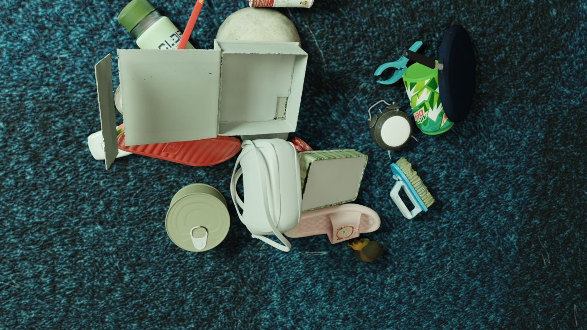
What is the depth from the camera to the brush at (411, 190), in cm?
96.7
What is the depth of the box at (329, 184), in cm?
87.0
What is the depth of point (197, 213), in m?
0.84
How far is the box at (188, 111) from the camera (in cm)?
72.0
